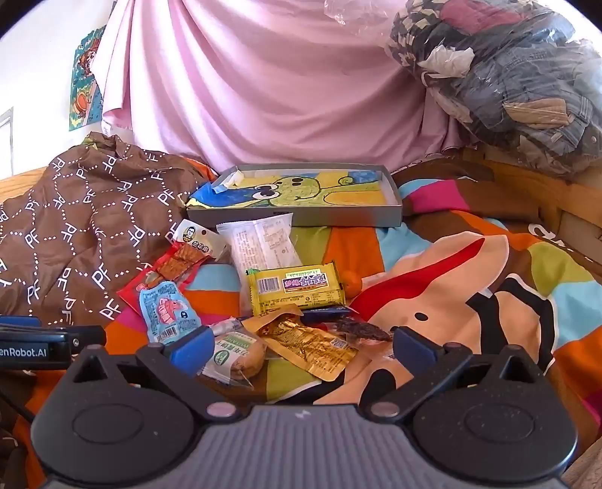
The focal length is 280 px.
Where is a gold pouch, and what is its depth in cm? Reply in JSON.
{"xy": [312, 346], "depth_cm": 24.4}
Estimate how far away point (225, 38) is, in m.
0.521
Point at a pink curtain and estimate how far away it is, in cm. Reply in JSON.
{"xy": [263, 83], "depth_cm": 57.2}
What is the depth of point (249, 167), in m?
0.627
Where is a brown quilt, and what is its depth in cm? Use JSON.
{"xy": [79, 226], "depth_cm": 36.3}
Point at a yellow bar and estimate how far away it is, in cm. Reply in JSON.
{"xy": [297, 288], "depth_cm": 31.6}
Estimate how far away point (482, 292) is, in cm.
23.6
